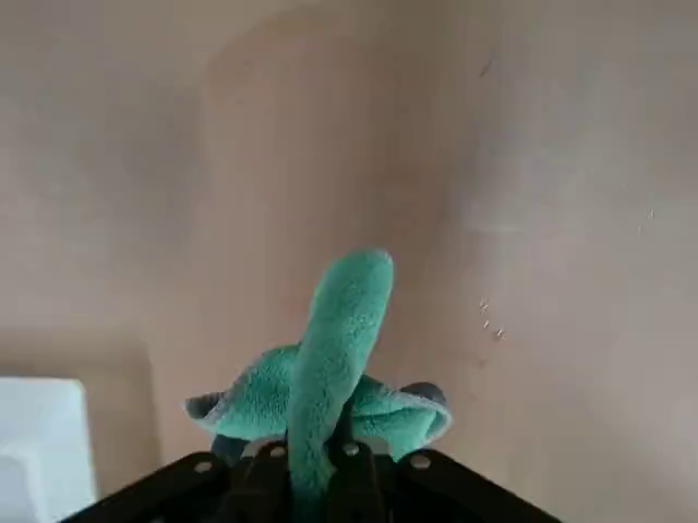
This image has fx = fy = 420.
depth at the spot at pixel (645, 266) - 42.9 cm
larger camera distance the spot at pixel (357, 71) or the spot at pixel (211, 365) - The spot at pixel (211, 365)
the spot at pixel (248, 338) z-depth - 41.7 cm
